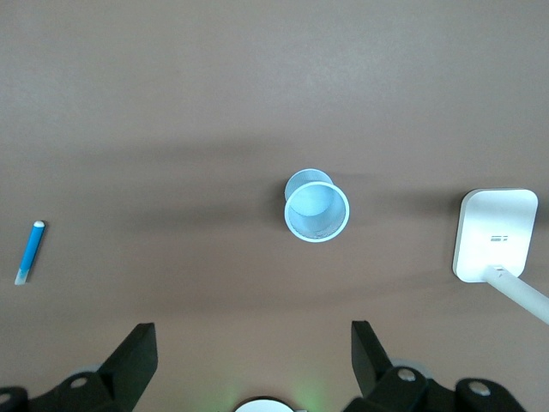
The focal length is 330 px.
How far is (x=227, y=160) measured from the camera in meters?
0.534

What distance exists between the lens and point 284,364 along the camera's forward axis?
65.7 centimetres

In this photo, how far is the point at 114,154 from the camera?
53.1 cm

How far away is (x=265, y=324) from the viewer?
629mm

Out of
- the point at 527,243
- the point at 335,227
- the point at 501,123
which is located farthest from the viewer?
the point at 527,243

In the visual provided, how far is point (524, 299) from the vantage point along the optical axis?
0.480 m

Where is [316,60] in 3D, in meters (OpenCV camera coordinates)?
(0.059, -0.217, 0.489)

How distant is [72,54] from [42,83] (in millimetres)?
67

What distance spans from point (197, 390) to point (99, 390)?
0.670 m

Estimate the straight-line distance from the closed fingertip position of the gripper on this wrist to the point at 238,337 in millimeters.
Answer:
515

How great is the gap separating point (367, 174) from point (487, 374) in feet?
1.626

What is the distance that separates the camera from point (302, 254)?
58.4 cm

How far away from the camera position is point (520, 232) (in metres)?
0.554

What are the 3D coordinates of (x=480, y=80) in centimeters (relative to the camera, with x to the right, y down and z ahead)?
(30.8, -19.2, 49.6)

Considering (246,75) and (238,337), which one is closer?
(246,75)

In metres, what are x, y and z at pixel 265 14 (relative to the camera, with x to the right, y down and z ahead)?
(-0.016, -0.275, 0.470)

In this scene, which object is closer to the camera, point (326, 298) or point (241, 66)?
point (241, 66)

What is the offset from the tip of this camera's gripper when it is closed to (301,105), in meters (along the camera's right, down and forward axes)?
(0.049, -0.216, 0.344)

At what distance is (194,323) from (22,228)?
0.343 metres

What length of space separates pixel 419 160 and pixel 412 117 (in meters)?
0.070

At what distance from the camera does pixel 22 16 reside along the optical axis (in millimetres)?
472

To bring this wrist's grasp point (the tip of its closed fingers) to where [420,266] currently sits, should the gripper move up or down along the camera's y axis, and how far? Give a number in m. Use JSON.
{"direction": "down", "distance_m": 0.046}

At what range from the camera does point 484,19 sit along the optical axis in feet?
1.545

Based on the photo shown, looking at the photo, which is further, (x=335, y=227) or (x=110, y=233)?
(x=110, y=233)

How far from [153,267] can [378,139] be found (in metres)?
0.444

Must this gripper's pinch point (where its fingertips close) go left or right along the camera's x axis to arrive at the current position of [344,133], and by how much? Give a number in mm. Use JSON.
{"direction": "right", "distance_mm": 117}

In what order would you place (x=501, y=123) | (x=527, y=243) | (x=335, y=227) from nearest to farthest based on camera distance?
(x=335, y=227) → (x=501, y=123) → (x=527, y=243)
